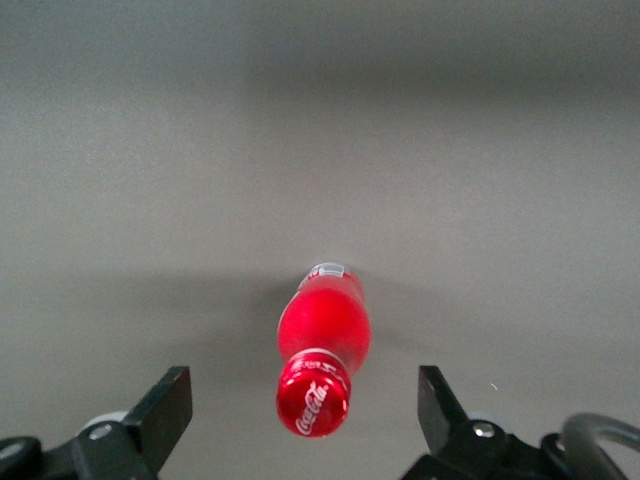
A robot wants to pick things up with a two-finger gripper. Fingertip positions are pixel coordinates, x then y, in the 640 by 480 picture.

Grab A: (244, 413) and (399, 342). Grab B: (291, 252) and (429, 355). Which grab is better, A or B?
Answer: A

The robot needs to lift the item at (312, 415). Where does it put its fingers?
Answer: [[258, 361], [372, 375]]

